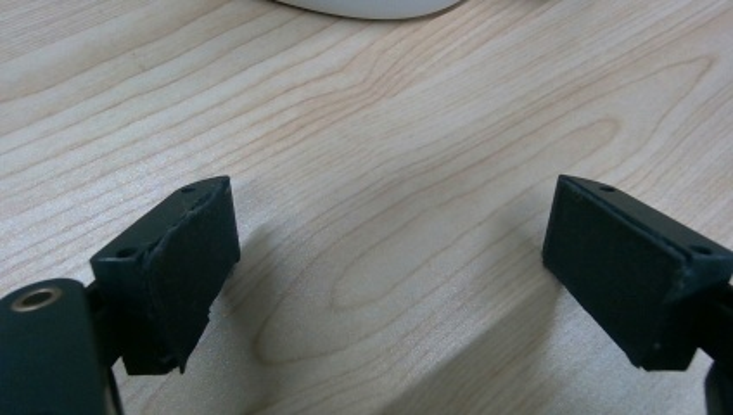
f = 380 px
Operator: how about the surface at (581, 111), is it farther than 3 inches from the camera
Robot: yes
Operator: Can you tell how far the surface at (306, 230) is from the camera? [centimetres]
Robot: That's 10.4 centimetres.
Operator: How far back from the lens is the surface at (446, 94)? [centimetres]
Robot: Somewhere near 12.4 centimetres.
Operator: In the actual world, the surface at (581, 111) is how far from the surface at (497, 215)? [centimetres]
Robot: Best guess: 5.0 centimetres.
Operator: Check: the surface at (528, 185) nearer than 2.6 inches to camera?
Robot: no
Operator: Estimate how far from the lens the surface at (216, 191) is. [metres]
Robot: 0.082 metres.
